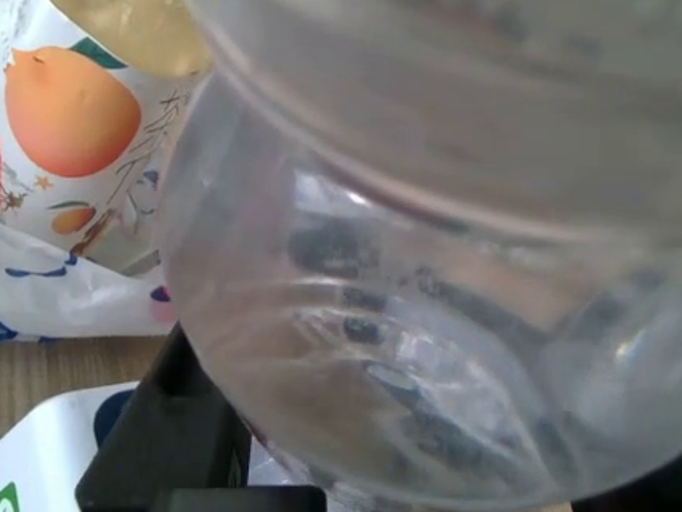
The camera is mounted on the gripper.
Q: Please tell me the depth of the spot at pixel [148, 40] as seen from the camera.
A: Approx. 15.7 cm.
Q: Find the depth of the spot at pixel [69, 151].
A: Approx. 16.9 cm.
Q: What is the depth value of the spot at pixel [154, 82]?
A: Approx. 16.3 cm.
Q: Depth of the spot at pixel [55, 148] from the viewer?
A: Approx. 16.8 cm.
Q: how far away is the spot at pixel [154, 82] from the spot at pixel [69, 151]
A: Approx. 3.7 cm.
